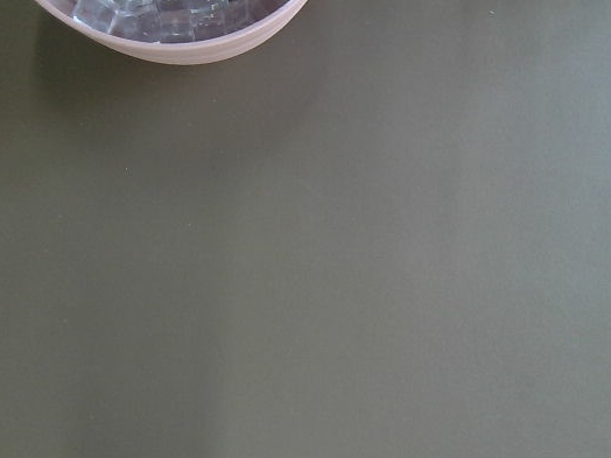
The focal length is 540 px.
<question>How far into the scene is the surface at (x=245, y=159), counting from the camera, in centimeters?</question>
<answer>Around 37.5cm.</answer>
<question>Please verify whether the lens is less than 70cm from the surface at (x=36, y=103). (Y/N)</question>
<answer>Y.</answer>
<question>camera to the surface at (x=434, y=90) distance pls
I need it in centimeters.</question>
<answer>Around 38.5cm.</answer>
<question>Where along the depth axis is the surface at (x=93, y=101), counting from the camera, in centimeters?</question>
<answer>Around 37.3cm.</answer>
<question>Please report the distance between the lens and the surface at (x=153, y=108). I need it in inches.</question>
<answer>Around 14.7in.</answer>
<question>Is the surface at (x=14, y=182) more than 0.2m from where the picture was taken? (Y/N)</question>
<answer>Y.</answer>
